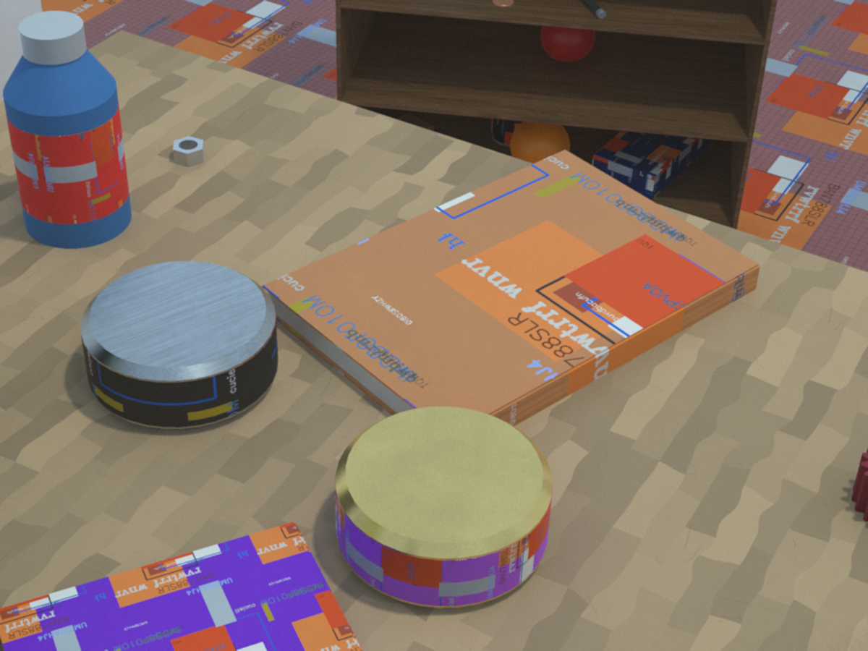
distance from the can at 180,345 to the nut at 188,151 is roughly 204 mm
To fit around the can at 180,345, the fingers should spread 82 mm.
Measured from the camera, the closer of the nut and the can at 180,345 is the can.
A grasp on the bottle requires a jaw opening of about 52 mm.
